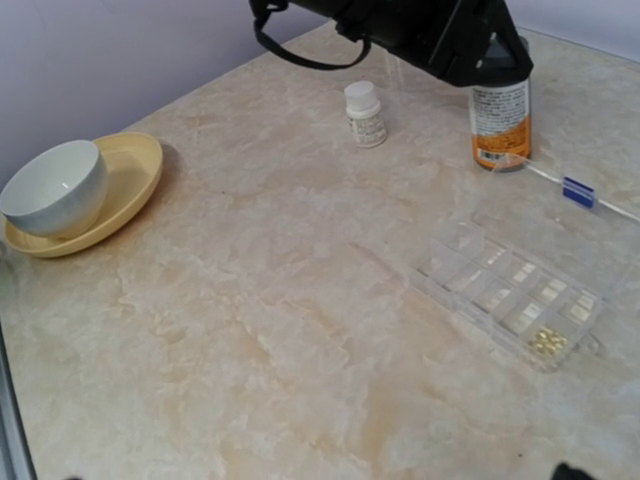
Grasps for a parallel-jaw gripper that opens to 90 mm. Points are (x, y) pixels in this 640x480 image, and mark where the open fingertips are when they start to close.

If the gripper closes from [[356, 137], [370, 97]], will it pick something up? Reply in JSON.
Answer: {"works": true}

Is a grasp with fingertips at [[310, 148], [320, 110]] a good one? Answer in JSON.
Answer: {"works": false, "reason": "misses"}

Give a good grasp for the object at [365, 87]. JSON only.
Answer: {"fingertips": [[338, 121], [391, 111]]}

